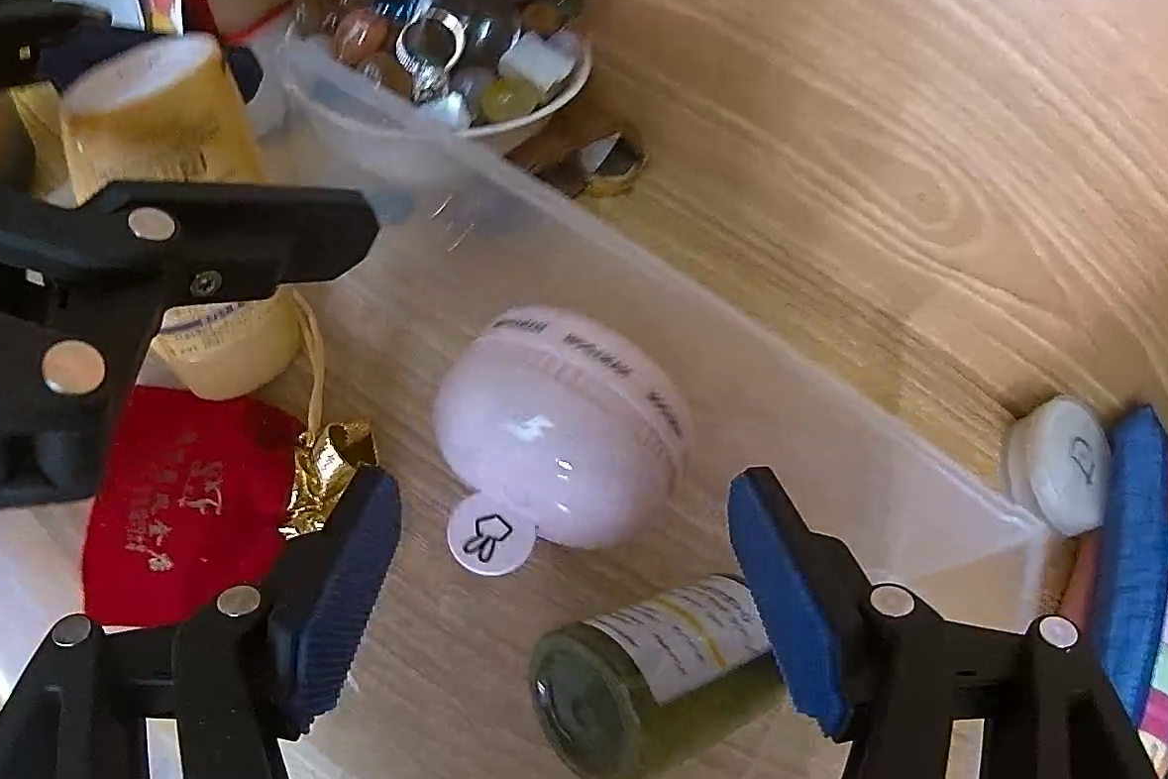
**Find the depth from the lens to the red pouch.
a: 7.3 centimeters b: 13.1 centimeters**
b

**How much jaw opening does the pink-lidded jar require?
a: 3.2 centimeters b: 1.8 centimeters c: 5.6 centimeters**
c

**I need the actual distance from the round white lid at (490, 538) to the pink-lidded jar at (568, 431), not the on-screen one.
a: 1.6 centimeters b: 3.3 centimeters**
b

